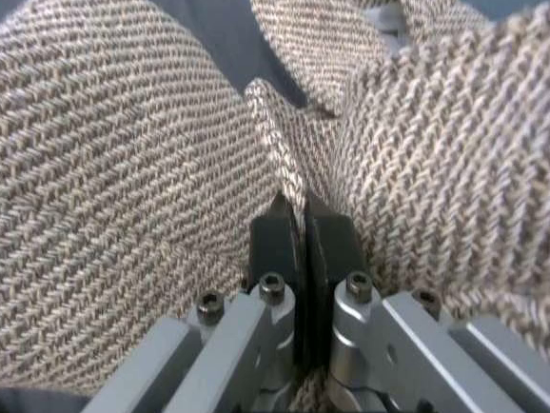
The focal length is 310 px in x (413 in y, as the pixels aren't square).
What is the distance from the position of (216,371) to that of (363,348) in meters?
0.044

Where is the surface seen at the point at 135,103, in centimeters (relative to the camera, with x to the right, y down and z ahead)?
(-5.9, -3.3, 12.8)

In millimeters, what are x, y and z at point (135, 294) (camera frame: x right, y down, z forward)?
(-55, 26, 120)

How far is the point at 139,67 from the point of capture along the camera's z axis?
13.1 cm

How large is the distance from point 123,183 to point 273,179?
69 mm

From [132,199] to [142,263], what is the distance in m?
0.020

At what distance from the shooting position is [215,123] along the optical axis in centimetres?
14.7

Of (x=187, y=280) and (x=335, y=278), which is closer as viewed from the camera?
(x=335, y=278)

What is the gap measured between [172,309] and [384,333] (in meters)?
0.086

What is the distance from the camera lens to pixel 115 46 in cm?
12.8

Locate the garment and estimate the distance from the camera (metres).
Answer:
(108,174), 0.121 metres

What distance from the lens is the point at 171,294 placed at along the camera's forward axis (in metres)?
0.127

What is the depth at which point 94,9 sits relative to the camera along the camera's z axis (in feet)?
0.420

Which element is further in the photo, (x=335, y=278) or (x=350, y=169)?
(x=350, y=169)

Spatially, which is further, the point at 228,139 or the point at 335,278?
the point at 228,139

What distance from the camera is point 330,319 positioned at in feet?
0.313

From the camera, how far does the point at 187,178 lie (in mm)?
135

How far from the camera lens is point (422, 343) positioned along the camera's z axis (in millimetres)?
67
